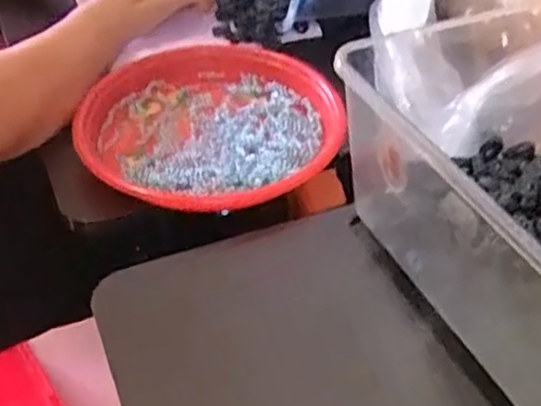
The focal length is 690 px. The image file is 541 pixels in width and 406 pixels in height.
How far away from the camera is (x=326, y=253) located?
1.798ft

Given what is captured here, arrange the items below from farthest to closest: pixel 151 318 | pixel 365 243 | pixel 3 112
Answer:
pixel 3 112 → pixel 365 243 → pixel 151 318

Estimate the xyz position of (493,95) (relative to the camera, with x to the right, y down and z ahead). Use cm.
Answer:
(18.4, -8.9, 57.8)

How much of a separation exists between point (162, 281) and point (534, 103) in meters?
0.350

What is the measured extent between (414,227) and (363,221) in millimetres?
53

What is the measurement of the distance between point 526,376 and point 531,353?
1.5 centimetres

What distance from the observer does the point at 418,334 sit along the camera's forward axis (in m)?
0.540

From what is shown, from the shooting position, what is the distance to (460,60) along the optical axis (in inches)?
27.98

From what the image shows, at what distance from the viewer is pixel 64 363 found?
1.478 m

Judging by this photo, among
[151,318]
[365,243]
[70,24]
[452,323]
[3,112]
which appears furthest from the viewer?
[70,24]

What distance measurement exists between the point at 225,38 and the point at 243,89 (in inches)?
4.77

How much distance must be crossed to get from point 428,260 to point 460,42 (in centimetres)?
31.3

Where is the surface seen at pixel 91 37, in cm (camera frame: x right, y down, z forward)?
(-19.8, -18.3, 75.3)

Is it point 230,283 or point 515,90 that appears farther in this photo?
point 515,90

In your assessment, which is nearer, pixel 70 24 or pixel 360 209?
pixel 360 209

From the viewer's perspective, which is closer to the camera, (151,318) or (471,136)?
(151,318)

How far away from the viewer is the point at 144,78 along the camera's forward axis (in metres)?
0.704

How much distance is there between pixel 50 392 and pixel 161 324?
813 mm

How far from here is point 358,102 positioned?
0.510 metres

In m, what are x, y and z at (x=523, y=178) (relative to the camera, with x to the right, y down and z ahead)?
(0.183, -0.017, 0.506)

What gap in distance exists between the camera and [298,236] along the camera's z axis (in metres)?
0.553

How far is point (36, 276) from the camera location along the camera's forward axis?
767mm

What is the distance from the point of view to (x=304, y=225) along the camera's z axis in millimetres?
563
